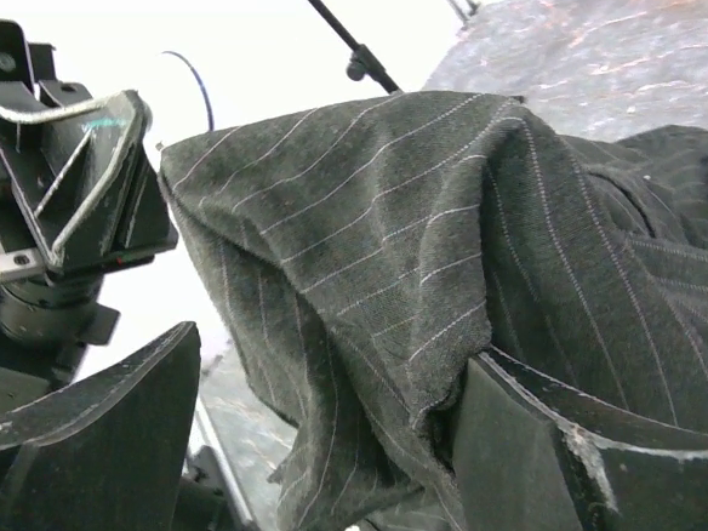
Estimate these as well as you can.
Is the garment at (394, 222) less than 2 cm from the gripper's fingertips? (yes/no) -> no
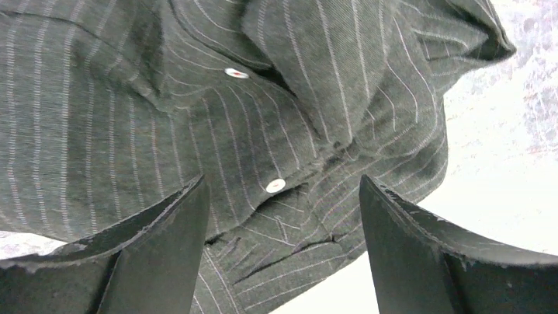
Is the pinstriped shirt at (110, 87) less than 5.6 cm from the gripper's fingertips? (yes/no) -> no
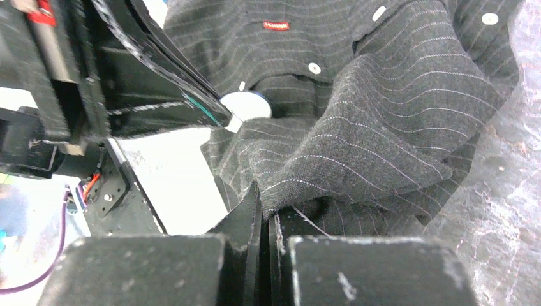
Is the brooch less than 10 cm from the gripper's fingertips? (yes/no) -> yes
